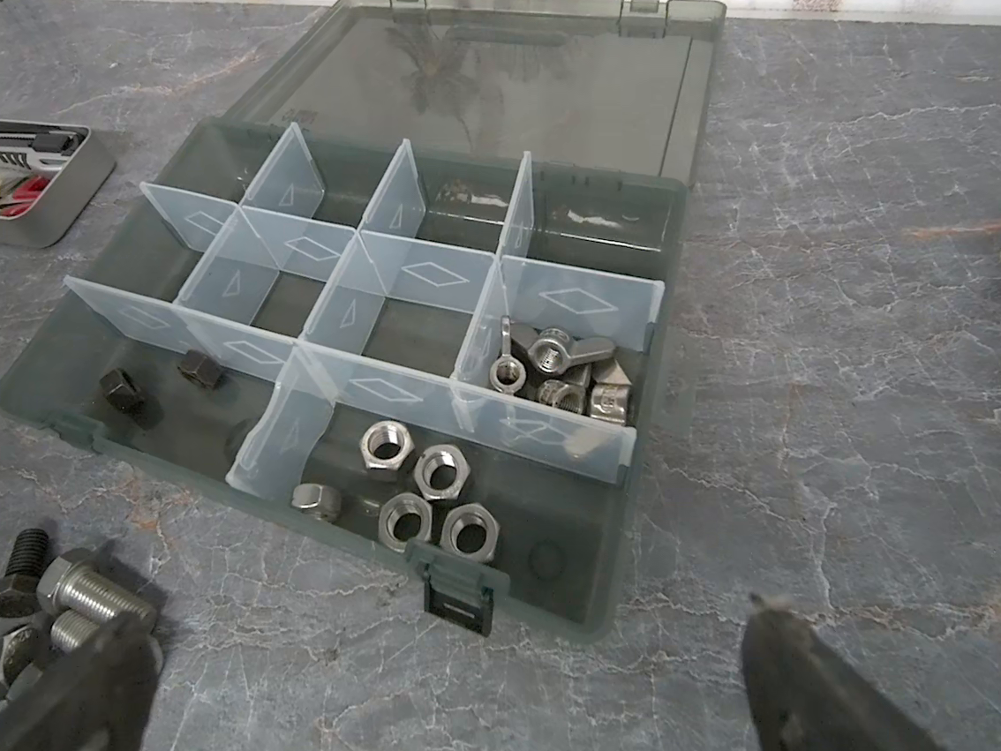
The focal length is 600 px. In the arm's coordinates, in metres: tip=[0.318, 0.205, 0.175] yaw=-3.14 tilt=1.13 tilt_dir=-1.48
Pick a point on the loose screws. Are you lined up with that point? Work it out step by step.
Loose screws: at (96, 594)
Where the gripper would land, going straight down: (524, 740)
Error right in the image ≈ -0.182 m
Error up in the image ≈ 0.049 m
Image right, in the arm's axes = (cos(yaw), sin(yaw)) = (cos(-3.14), sin(-3.14)) = (-1.000, -0.002)
Image up, in the arm's axes = (-sin(yaw), cos(yaw)) = (0.002, -1.000)
Move = error right * image right + error up * image up = -0.182 * (-1.000, -0.002) + 0.049 * (0.002, -1.000) = (0.182, -0.049) m
Target = tip + move = (0.318, 0.205) + (0.182, -0.049) = (0.500, 0.156) m
Length of the move = sqrt(0.182^2 + (-0.049)^2) = 0.188 m
Lined up (within 0.02 m)? 0.188 >= 0.02, so no
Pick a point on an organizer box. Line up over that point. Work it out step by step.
Organizer box: at (550, 559)
Where the gripper would land, going straight down: (524, 740)
Error right in the image ≈ 0.016 m
Error up in the image ≈ 0.059 m
Image right, in the arm's axes = (cos(yaw), sin(yaw)) = (cos(-3.14), sin(-3.14)) = (-1.000, -0.002)
Image up, in the arm's axes = (-sin(yaw), cos(yaw)) = (0.002, -1.000)
Move = error right * image right + error up * image up = 0.016 * (-1.000, -0.002) + 0.059 * (0.002, -1.000) = (-0.016, -0.059) m
Target = tip + move = (0.318, 0.205) + (-0.016, -0.059) = (0.302, 0.146) m
Length of the move = sqrt((-0.016)^2 + (-0.059)^2) = 0.061 m
Lined up before moving (within 0.02 m)? 0.061 >= 0.02, so no
